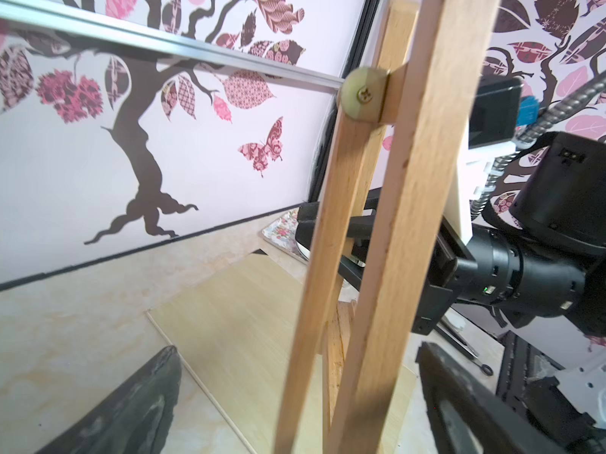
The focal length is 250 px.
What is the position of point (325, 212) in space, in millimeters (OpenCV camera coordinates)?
(10, -7, 119)

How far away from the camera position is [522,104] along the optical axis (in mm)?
147

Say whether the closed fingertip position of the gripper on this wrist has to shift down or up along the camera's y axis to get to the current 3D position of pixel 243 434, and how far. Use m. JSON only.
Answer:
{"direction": "down", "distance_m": 0.229}

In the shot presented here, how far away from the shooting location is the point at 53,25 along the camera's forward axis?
1.086ft

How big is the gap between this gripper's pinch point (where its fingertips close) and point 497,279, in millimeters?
161

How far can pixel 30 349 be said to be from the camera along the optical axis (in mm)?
379

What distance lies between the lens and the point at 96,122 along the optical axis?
45.7 cm

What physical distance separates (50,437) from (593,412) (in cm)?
70.6

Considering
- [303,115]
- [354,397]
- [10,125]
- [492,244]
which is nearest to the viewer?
[354,397]

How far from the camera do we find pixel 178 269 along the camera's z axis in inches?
22.74

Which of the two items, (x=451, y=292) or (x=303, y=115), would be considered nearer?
(x=451, y=292)

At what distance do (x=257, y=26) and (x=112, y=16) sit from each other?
0.968 feet

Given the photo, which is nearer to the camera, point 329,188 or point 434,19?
point 434,19

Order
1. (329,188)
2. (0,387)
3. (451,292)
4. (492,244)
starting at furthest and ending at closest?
(0,387), (492,244), (451,292), (329,188)

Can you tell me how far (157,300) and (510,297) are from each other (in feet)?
1.793

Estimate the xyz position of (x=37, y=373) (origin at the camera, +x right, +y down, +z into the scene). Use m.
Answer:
(-0.379, 0.196, 0.358)

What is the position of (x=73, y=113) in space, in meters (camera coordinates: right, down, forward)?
(-0.403, -0.187, 0.426)

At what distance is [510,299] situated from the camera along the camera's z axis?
0.611 ft

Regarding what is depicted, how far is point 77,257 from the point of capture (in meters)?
0.532

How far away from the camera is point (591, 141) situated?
154 mm

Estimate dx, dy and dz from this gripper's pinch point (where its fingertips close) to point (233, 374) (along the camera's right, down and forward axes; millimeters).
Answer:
(-113, 182, 331)

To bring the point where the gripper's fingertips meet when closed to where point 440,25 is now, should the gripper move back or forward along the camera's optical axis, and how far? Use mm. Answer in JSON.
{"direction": "back", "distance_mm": 36}

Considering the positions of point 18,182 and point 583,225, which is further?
point 18,182

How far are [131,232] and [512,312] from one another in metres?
0.697

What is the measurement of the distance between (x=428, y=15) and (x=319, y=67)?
0.818m

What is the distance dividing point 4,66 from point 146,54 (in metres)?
0.197

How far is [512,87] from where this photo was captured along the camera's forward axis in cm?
12.5
